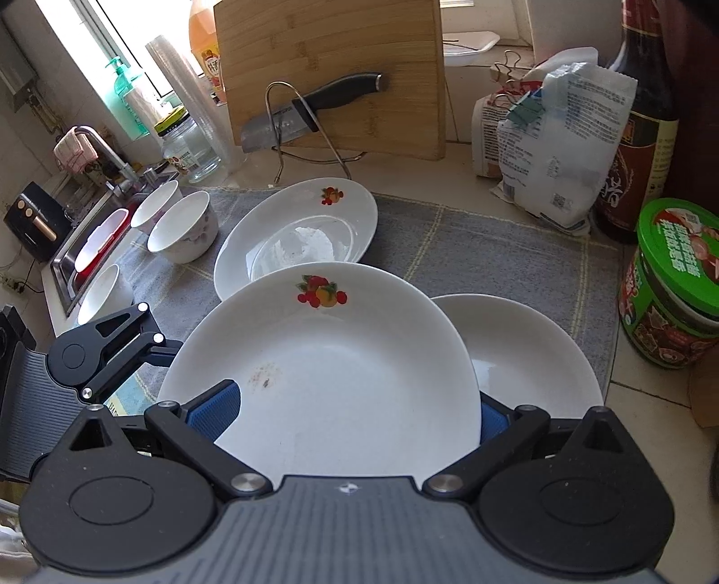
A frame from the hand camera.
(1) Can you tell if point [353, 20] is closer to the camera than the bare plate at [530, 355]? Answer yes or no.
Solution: No.
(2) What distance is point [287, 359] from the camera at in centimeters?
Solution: I'd say 16.9 cm.
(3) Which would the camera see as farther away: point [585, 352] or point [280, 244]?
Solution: Point [280, 244], I'd say.
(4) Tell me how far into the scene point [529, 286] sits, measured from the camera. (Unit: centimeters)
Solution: 22.8 cm, roughly.
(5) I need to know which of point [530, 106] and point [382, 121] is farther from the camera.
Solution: I think point [382, 121].
